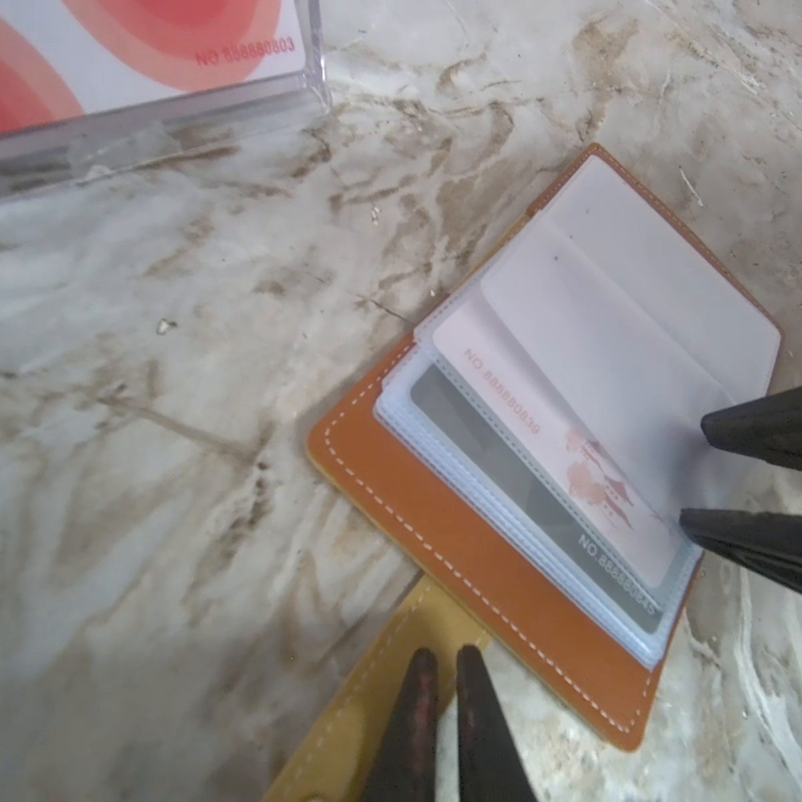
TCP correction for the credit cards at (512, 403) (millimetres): right by 19, up by 39
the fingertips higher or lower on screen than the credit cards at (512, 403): lower
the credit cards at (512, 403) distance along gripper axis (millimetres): 45
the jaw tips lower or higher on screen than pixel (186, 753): higher
